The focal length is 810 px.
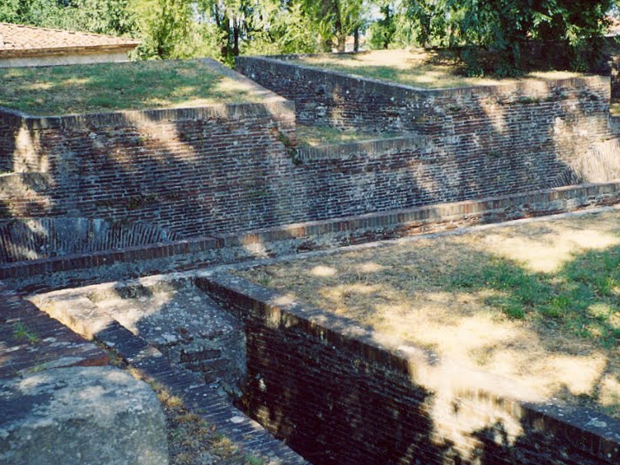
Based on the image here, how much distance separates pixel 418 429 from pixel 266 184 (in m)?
7.01

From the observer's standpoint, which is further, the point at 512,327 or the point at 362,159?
the point at 362,159

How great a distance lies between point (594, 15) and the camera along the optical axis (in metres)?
17.2

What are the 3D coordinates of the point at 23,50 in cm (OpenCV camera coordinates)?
(-766, -487, 2167)

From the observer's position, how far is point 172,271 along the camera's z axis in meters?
10.2

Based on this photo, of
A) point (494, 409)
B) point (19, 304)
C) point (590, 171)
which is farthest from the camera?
point (590, 171)

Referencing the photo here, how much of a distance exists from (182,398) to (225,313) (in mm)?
2393

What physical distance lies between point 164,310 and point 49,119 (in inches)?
171

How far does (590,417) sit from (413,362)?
1294 millimetres

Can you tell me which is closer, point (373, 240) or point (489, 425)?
point (489, 425)

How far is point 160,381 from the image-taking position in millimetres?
5612

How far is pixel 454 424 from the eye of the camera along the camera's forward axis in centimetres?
563

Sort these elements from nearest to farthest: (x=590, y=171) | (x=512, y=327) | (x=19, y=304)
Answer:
1. (x=19, y=304)
2. (x=512, y=327)
3. (x=590, y=171)

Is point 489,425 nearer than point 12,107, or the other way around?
point 489,425

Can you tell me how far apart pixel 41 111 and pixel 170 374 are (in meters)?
7.30

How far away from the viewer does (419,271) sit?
27.3ft

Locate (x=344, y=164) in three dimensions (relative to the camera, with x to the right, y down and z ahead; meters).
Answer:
(0.54, -1.09, 12.90)

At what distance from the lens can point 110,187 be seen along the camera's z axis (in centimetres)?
1120

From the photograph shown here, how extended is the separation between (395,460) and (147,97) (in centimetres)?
859

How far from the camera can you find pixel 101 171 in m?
11.2

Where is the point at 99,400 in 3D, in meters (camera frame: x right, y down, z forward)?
(-0.78, 0.62, 2.97)

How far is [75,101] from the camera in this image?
12.5 m

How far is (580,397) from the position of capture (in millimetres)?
5398
